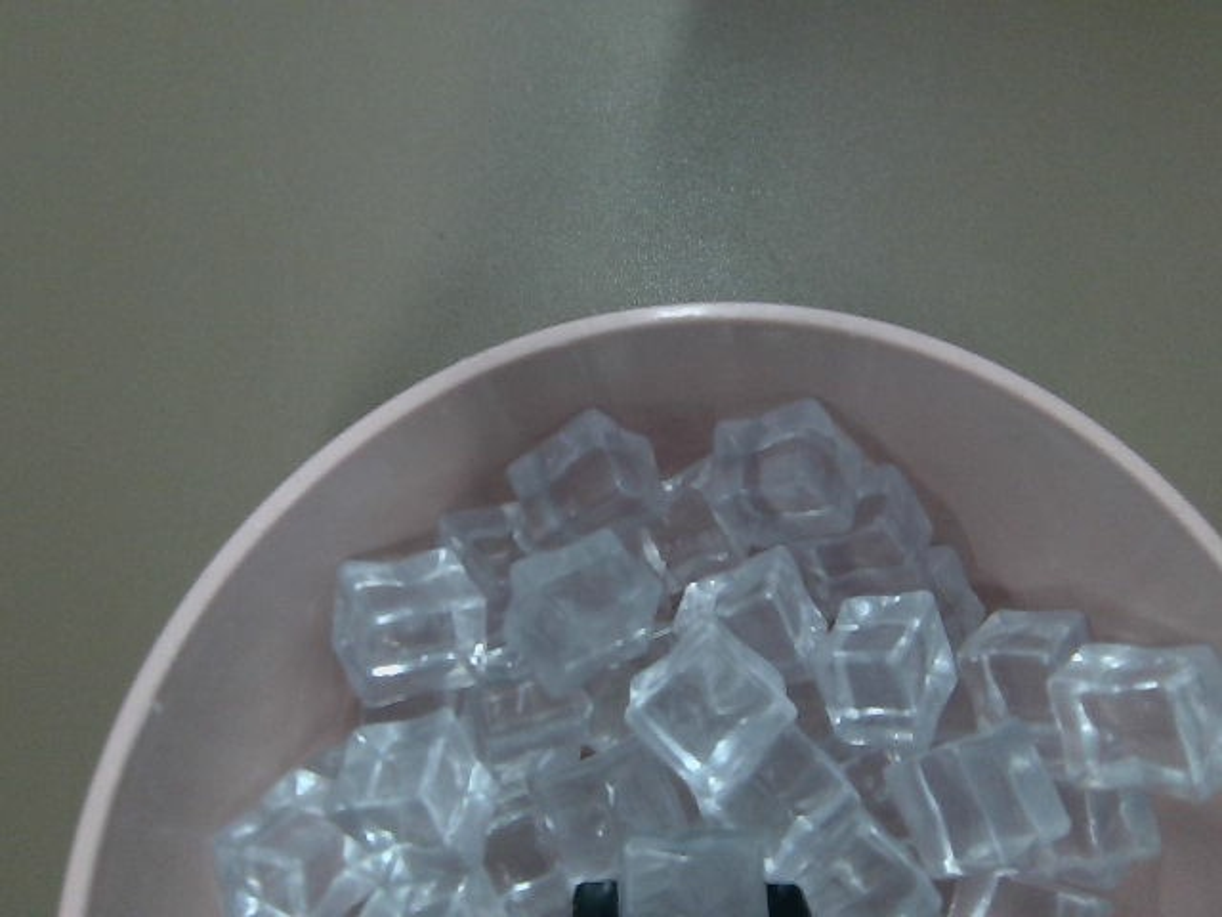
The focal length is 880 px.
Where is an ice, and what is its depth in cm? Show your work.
Location: (571, 610)
Opposite edges: (507, 643), (650, 571)
Size in the image = √((650 - 507)² + (643 - 571)²) = 160 px
Physical size ≈ 3.2 cm
Distance from the camera = focal length · physical size / size in the image = 880 · 3.2 / 160 = 17.6 cm
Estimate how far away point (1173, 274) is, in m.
0.266
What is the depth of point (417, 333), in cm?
24.7
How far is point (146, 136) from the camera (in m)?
0.252
